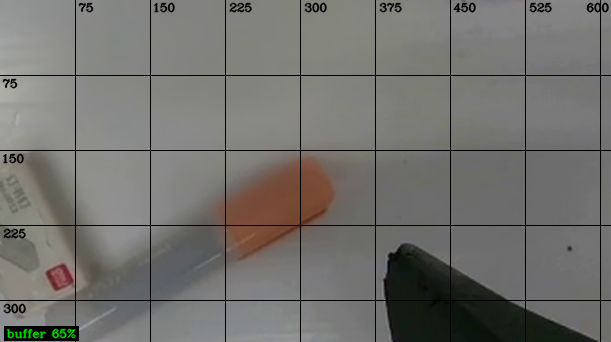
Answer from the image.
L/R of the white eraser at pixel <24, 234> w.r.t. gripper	left
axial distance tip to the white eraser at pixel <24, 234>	6.5 centimetres
